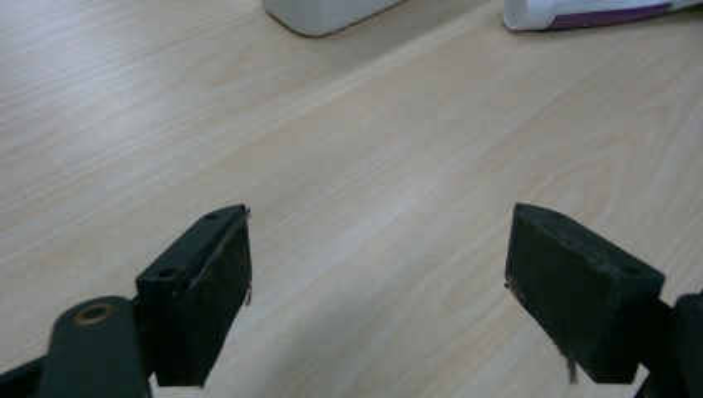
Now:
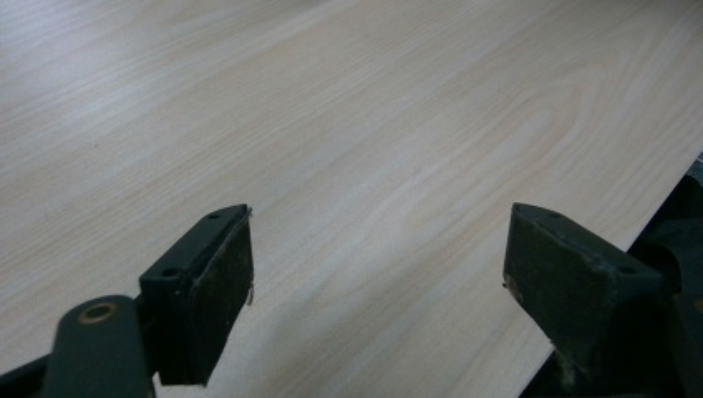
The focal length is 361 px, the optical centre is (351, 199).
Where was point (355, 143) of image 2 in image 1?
[392, 218]
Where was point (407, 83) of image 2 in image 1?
[441, 156]
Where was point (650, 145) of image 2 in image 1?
[683, 229]
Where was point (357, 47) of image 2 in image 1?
[392, 115]
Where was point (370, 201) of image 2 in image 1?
[408, 281]
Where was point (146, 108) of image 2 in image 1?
[188, 173]
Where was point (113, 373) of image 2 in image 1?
on the gripper
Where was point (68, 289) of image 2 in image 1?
hidden
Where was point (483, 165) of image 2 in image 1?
hidden
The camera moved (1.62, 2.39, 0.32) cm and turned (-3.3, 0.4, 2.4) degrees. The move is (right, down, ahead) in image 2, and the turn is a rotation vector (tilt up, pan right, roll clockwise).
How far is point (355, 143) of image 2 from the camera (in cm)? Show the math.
Same point in image 1: (392, 218)
Lens distortion: small
With the camera's turn undone = (392, 218) rotated by (3.3, -0.4, -2.4) degrees = (390, 196)
Parallax in y = 196 − 143 = 53 px
Pixels from centre = 196 − 199 = -3 px
Depth = (focal length × move down − pixels from centre × move ahead) / parallax = (361 × 2.39 − (-3) × 0.32) / 53 = (862.79 − (-0.96)) / 53 = 863.75 / 53 = 16.3 cm
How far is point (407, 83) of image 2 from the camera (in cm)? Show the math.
Same point in image 1: (441, 156)
Lens distortion: small
With the camera's turn undone = (441, 156) rotated by (3.3, -0.4, -2.4) degrees = (437, 131)
Parallax in y = 131 − 83 = 48 px
Pixels from centre = 131 − 199 = -68 px
Depth = (focal length × move down − pixels from centre × move ahead) / parallax = (361 × 2.39 − (-68) × 0.32) / 48 = (862.79 − (-21.76)) / 48 = 884.55 / 48 = 18.4 cm
